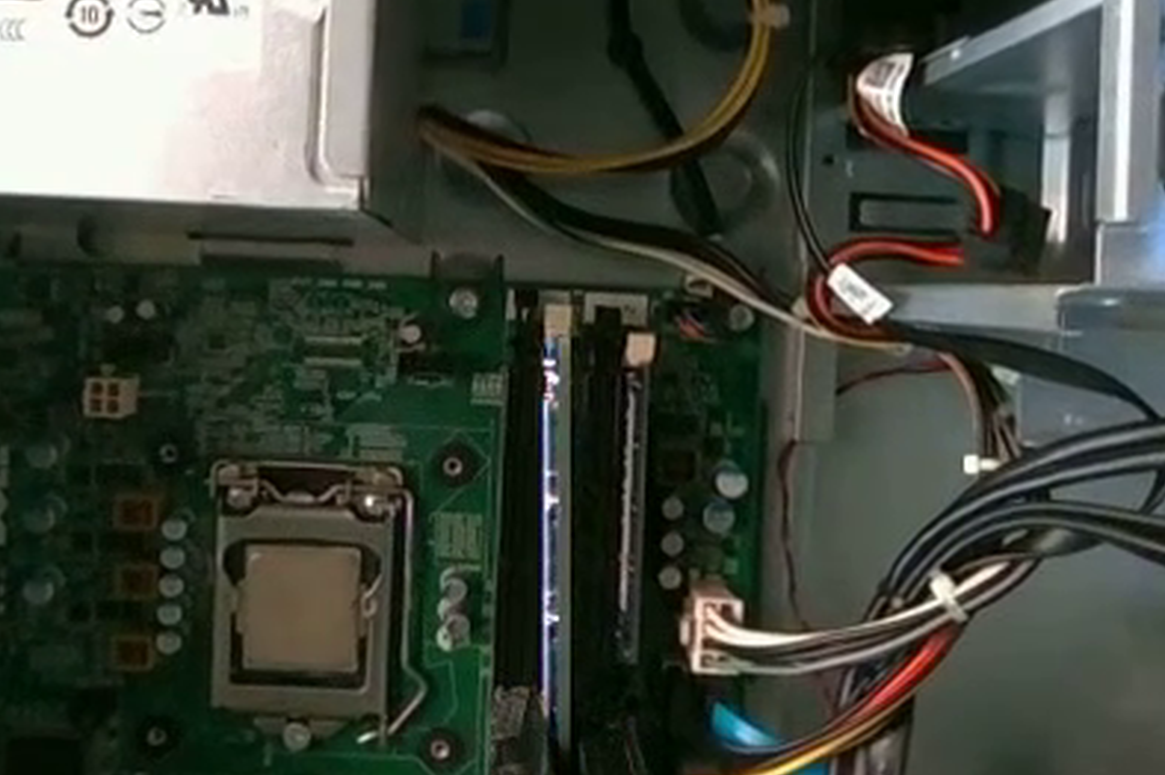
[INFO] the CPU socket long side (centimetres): 6.6
